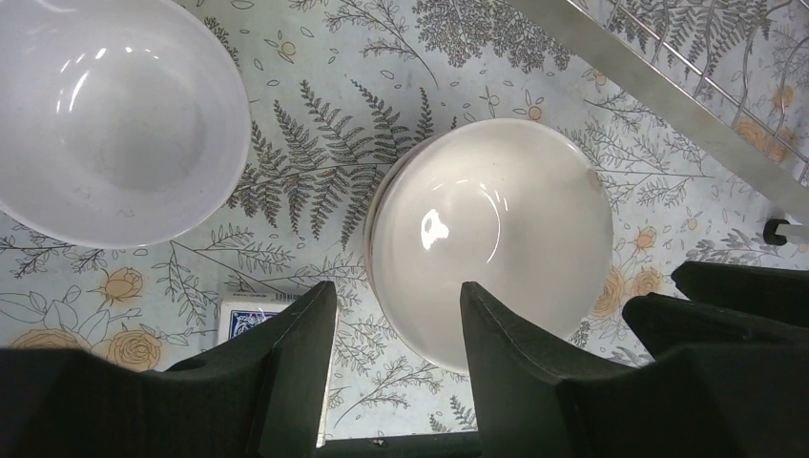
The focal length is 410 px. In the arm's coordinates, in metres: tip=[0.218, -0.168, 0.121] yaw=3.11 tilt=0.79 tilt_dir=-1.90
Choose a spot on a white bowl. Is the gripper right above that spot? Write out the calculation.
White bowl: pixel (492, 218)
Spot straight below the gripper: (383, 270)
Gap right in the image ~ 0.078 m
Gap up in the image ~ 0.016 m
Image right, in the arm's axes = (cos(yaw), sin(yaw)) = (cos(3.11), sin(3.11)) = (-1.000, 0.032)
Image up, in the arm's axes = (-sin(yaw), cos(yaw)) = (-0.032, -1.000)
Move = gap right * image right + gap up * image up = 0.078 * (-1.000, 0.032) + 0.016 * (-0.032, -1.000) = (-0.079, -0.014) m
New position = tip + move = (0.218, -0.168) + (-0.079, -0.014) = (0.139, -0.182) m
Length of the move = sqrt((-0.079)**2 + (-0.014)**2) = 0.080 m
Lined up (within 0.02 m)? 0.080 >= 0.02, so no
